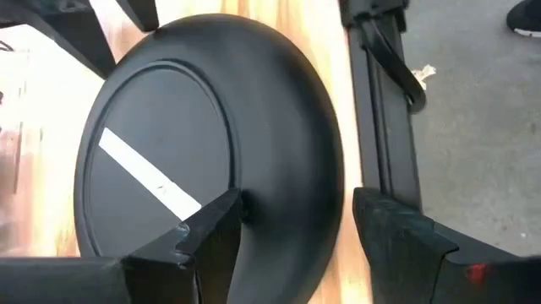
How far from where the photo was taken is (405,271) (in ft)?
0.24

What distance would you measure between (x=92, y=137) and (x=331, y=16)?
15.1cm

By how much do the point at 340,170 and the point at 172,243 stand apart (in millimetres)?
69

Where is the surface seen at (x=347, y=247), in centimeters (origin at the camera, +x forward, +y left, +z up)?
(10.6, -2.9, -3.6)

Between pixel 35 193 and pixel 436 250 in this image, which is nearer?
pixel 436 250

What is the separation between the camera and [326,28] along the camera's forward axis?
11.9cm

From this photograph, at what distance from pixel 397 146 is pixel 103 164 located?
15.6cm

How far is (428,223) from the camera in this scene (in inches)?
2.92

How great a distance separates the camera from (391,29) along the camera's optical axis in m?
0.10

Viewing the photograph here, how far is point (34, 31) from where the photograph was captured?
0.936ft

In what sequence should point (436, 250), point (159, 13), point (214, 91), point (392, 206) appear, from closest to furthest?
point (436, 250), point (392, 206), point (214, 91), point (159, 13)

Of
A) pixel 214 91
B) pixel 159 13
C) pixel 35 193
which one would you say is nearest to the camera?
pixel 214 91

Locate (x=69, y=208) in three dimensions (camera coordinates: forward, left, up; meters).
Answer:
(0.211, 0.158, -0.041)

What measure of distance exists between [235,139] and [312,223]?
1.84 inches

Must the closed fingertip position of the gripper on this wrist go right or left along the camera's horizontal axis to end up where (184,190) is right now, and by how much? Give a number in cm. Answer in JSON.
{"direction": "left", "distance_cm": 5.1}

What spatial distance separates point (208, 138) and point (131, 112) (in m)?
0.06

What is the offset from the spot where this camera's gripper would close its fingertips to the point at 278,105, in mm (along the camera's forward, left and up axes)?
(1, 8, 39)

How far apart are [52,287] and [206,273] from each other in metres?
0.04

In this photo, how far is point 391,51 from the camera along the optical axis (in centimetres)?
9.6

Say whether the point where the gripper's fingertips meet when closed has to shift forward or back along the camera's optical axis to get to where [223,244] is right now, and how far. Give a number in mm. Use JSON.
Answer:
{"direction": "back", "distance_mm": 30}

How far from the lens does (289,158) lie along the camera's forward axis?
0.11 meters

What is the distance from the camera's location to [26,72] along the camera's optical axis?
11.18 inches

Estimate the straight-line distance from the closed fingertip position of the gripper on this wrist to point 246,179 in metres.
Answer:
0.02

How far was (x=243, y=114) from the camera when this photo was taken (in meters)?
0.12

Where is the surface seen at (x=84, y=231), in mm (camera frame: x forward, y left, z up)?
(160, 111, -45)

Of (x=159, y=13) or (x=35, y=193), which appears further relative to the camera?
(x=35, y=193)

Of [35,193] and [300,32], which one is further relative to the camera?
[35,193]
